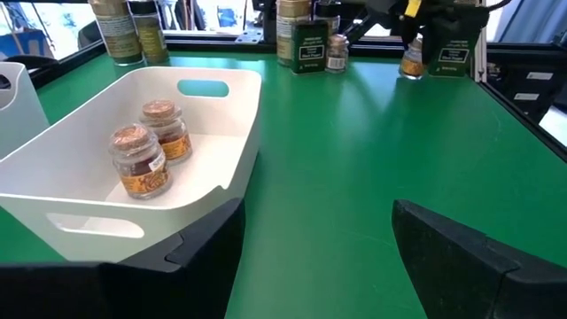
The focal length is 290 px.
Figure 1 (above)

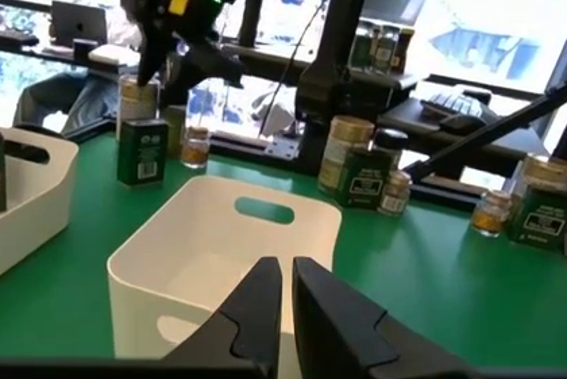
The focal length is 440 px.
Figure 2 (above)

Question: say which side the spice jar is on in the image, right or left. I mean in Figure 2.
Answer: right

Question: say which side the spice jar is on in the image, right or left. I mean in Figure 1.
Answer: left

